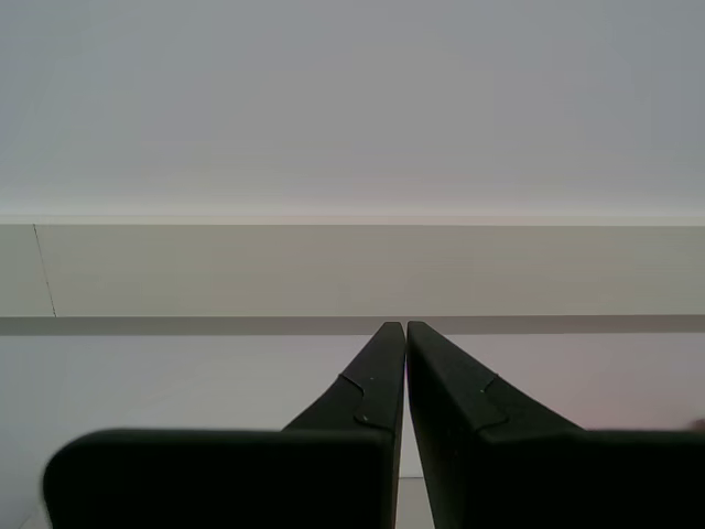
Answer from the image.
1. i need the depth for pixel x=614, y=173
Measure in inches. Return JSON.
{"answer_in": 18.5}
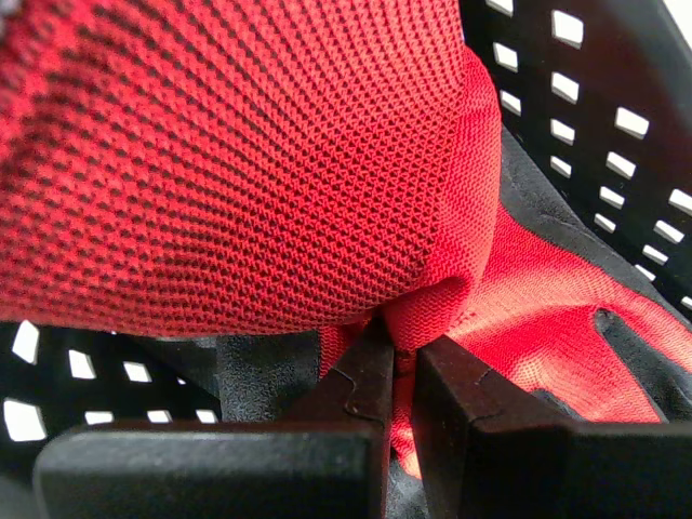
2. i need the depth for pixel x=355, y=399
Measure in inches. Return JSON.
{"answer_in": 2.4}
